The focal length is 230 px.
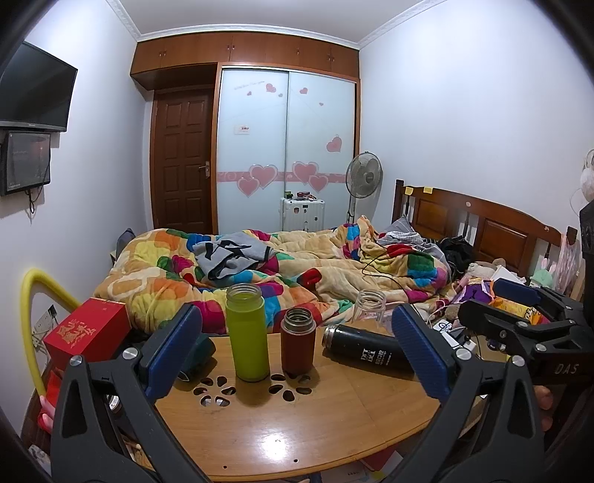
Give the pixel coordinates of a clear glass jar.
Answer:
(367, 308)

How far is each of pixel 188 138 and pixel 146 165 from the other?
2.135 ft

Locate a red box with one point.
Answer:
[86,333]

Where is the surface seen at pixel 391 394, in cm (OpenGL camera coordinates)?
(17.0, -27.7, -31.7)

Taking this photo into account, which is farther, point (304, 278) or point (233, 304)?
point (304, 278)

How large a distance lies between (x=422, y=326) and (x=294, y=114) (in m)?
2.418

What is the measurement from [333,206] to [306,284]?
1.777 metres

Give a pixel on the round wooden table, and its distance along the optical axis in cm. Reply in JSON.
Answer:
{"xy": [297, 426], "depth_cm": 26.3}

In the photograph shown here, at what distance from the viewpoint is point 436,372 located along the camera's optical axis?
0.065 m

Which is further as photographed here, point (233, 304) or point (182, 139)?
point (182, 139)

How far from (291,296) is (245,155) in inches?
71.32

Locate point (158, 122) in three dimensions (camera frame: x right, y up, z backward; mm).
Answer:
(-1747, 1482, -2209)

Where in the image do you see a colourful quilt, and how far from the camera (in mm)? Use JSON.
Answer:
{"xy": [297, 267], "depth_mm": 951}

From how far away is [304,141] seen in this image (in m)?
2.224

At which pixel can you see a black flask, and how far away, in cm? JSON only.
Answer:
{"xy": [365, 353], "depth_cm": 38.3}

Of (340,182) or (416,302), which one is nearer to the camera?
(416,302)

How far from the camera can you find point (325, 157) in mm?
2323

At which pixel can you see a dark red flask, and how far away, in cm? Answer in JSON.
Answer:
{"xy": [297, 340], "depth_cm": 34.9}

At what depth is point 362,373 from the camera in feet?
1.232

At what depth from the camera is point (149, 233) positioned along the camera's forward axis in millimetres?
1046

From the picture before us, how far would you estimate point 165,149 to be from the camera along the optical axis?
2.344 meters

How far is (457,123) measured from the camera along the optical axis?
1076 millimetres

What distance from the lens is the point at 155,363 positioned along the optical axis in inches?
2.51
